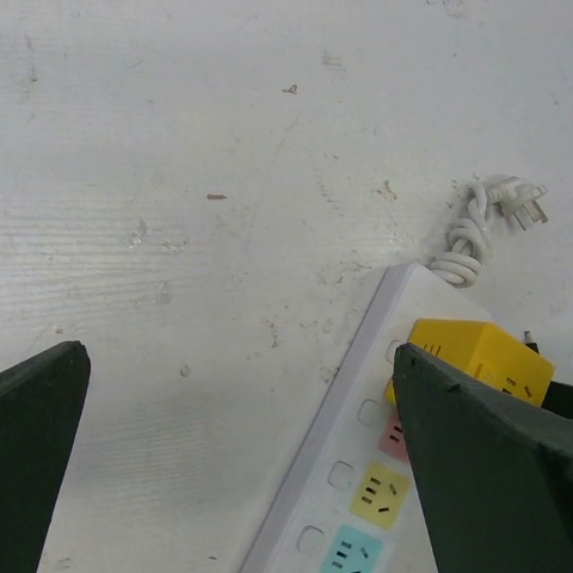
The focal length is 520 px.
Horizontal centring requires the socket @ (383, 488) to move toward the left.
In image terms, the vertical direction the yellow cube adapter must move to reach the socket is down.
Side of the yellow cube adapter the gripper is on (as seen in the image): left
